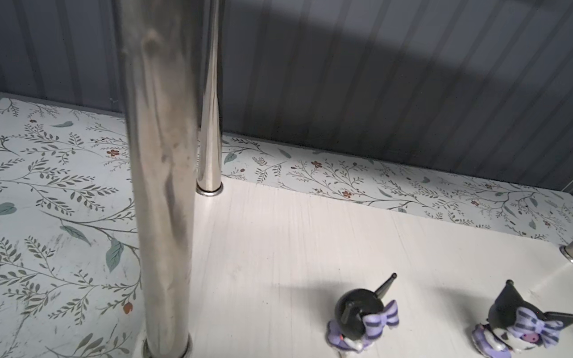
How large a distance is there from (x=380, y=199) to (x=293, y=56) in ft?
0.839

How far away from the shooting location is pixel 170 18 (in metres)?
0.074

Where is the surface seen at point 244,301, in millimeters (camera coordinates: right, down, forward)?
(-33, 89, 225)

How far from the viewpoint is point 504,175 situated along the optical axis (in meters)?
0.696

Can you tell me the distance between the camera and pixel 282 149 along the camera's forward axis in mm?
529

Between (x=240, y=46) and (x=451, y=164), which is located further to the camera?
(x=451, y=164)

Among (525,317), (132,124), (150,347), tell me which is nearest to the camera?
(132,124)

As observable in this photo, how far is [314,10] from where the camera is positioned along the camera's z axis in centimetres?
46.9

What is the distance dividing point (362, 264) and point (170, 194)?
228 mm

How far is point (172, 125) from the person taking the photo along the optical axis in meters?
0.089

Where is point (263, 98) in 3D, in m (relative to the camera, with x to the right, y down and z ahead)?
(-0.043, -0.128, 0.536)

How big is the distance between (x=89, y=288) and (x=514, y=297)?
1.156ft

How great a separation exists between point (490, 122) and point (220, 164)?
0.559 meters

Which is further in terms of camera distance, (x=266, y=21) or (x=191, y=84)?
(x=266, y=21)

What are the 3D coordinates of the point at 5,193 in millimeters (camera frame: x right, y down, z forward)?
(-309, 15, 312)

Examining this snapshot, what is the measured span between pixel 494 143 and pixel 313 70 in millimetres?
405

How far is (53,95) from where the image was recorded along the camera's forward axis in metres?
0.492

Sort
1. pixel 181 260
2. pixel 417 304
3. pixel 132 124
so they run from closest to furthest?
pixel 132 124, pixel 181 260, pixel 417 304

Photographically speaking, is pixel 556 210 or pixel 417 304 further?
pixel 556 210

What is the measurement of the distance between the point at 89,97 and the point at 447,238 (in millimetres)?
572

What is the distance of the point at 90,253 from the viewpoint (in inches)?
11.35

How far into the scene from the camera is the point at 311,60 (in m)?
0.509

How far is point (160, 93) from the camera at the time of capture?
0.081 metres
